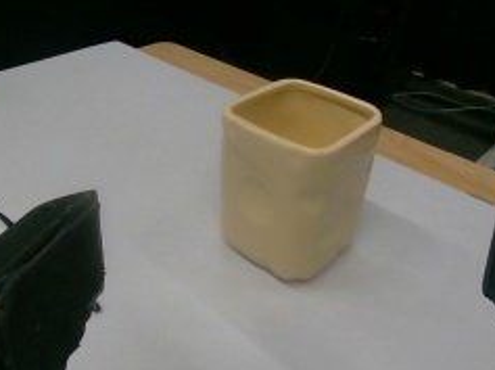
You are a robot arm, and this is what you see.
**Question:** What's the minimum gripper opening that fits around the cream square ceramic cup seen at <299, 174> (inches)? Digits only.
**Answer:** 4

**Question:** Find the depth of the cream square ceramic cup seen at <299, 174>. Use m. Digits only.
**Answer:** 0.26

